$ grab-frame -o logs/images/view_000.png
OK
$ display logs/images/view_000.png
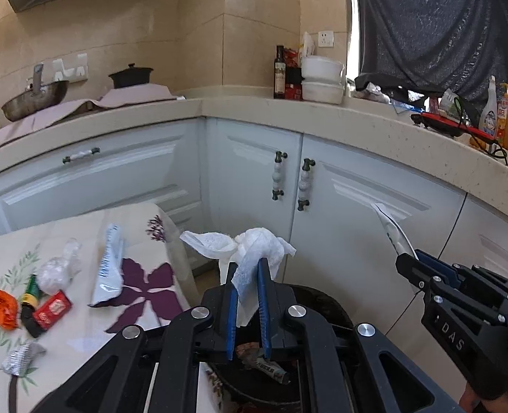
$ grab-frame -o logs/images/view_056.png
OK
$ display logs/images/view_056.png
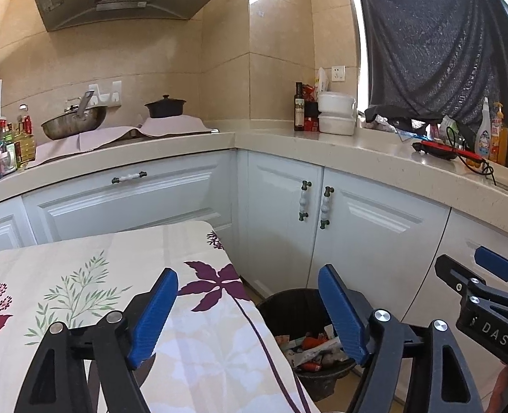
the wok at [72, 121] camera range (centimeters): 57.3
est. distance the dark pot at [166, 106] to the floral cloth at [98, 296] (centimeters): 83.9
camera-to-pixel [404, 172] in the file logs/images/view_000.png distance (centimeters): 30.0
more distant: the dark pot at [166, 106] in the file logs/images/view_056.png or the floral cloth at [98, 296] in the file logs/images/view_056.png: dark pot
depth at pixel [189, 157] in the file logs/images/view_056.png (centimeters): 73.9
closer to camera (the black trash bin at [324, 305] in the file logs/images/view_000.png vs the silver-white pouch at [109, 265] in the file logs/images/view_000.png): silver-white pouch
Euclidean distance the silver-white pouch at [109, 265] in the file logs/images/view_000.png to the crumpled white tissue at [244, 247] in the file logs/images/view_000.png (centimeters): 17.2
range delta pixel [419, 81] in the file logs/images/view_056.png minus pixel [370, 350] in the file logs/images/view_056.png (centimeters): 62.6
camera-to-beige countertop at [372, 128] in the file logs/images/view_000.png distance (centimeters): 29.9
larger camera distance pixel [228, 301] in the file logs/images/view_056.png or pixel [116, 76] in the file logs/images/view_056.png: pixel [116, 76] in the file logs/images/view_056.png
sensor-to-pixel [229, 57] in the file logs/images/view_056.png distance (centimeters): 91.4
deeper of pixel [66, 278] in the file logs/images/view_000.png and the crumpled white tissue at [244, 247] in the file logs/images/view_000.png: pixel [66, 278] in the file logs/images/view_000.png
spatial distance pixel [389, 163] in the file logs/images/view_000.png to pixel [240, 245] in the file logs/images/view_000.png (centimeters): 31.1
